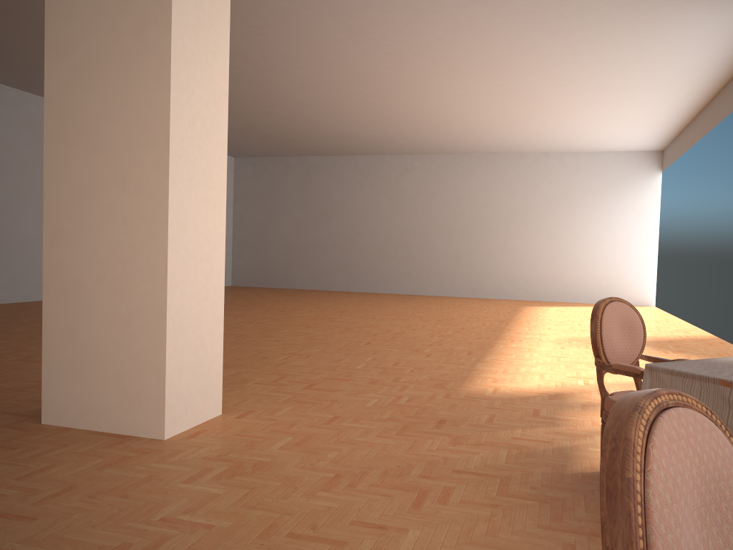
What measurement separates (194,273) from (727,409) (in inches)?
115

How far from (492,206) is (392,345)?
1052 cm

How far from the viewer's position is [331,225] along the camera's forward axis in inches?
744

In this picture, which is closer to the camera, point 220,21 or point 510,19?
point 220,21

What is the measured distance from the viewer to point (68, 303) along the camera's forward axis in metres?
3.88

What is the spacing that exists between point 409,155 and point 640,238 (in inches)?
259

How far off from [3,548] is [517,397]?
3.79 meters

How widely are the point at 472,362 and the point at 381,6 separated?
4211 mm

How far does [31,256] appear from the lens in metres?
12.4

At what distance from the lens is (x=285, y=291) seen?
17808 mm

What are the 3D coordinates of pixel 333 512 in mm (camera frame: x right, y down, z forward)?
(-144, 996, 2754)

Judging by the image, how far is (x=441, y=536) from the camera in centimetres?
255

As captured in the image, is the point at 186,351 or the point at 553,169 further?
the point at 553,169

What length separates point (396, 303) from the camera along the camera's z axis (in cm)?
1484

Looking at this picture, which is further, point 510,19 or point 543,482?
point 510,19

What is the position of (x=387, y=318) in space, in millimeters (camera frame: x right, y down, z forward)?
(374, 631, 11257)

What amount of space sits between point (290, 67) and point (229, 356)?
5.25 meters

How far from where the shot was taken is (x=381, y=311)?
1249cm

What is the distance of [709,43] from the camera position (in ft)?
27.1

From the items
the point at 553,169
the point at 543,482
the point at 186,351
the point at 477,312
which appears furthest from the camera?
the point at 553,169

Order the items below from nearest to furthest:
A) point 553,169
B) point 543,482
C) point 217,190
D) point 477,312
point 543,482
point 217,190
point 477,312
point 553,169

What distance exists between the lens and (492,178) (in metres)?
17.5

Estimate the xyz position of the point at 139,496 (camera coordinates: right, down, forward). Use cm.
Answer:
(-102, 96, 286)
